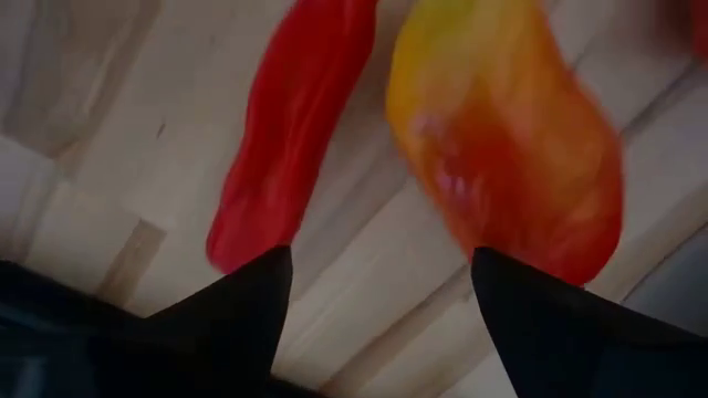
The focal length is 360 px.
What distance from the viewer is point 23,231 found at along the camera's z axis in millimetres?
156

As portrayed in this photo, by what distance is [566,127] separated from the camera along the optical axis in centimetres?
9.7

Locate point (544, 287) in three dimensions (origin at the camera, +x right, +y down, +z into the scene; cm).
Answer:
(4.0, 1.8, 7.6)

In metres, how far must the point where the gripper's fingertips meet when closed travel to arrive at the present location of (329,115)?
0.05

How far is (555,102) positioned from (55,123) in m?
0.17

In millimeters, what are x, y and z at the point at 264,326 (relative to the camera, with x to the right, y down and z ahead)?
(-21, 28, 81)

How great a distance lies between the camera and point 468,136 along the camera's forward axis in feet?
0.32

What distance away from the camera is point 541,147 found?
0.10 metres

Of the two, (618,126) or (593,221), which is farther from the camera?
(618,126)

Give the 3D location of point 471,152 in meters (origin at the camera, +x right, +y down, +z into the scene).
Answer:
(0.032, -0.014, 0.100)

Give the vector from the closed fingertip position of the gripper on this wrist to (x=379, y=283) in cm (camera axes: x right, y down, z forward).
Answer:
(0.2, 2.2, 7.2)

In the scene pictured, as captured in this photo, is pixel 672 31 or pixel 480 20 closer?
pixel 480 20

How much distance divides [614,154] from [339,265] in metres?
0.12

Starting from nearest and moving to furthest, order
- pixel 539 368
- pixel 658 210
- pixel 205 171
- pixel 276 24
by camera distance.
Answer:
pixel 539 368 < pixel 276 24 < pixel 205 171 < pixel 658 210

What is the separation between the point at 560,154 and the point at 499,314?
0.05 m

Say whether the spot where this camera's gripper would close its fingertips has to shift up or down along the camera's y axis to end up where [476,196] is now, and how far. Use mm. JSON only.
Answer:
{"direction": "up", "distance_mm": 21}

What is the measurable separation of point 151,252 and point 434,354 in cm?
16.0

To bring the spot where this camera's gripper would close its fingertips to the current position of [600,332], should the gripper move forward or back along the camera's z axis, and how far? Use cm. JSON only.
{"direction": "back", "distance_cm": 5.0}

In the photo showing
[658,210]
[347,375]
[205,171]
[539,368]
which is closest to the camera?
[539,368]

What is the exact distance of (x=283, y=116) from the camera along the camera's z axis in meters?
0.11

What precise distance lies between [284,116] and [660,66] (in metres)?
0.15

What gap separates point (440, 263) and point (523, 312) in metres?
0.10

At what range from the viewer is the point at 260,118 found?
0.11 meters

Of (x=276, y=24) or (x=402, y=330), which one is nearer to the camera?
(x=276, y=24)

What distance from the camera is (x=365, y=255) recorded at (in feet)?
0.57

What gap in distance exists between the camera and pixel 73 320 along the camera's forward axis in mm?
163

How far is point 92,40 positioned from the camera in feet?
0.41
